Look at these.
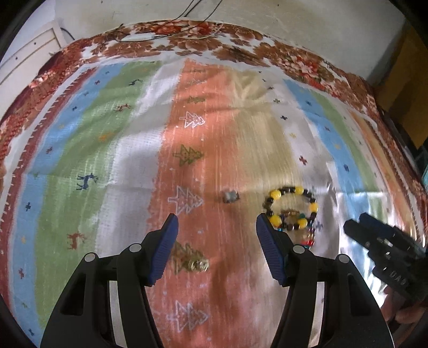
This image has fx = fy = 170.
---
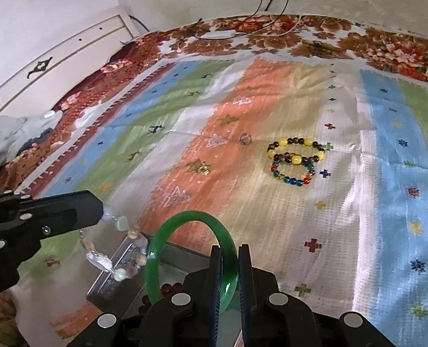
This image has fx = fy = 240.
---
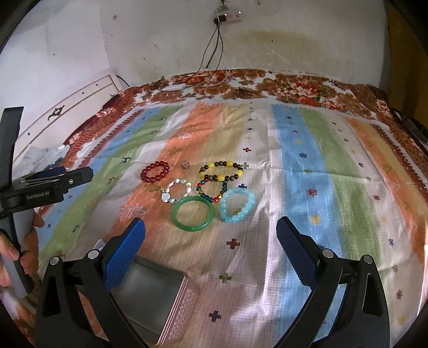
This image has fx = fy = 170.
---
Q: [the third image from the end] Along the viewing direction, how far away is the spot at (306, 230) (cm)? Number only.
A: 20
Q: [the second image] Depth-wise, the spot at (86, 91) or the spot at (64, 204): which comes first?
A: spot at (64, 204)
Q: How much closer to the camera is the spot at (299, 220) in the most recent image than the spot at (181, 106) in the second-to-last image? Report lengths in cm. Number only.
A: 29
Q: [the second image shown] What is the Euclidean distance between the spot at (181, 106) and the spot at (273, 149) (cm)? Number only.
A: 27
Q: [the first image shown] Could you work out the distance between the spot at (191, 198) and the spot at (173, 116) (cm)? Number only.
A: 15
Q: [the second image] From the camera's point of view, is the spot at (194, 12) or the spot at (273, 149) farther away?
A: spot at (194, 12)
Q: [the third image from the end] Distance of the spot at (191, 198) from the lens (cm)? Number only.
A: 20
